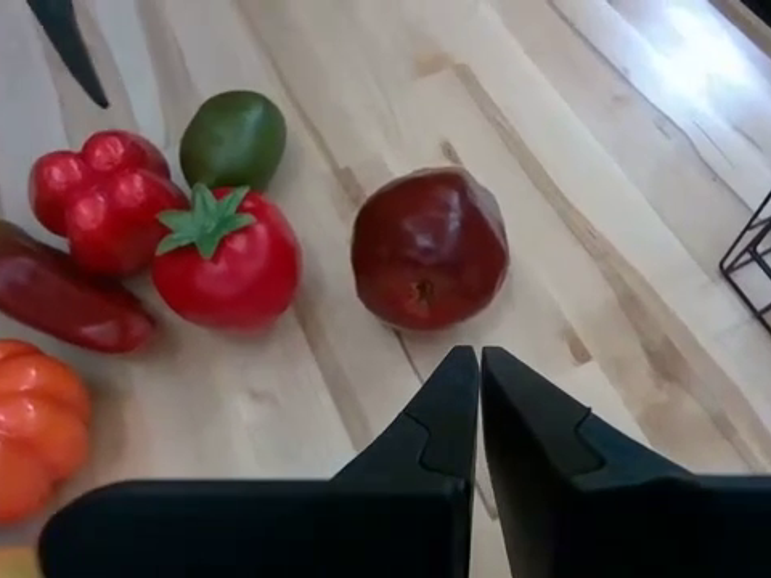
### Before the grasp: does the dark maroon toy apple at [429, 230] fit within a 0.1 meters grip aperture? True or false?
true

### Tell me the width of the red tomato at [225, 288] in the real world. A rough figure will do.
approximately 0.06 meters

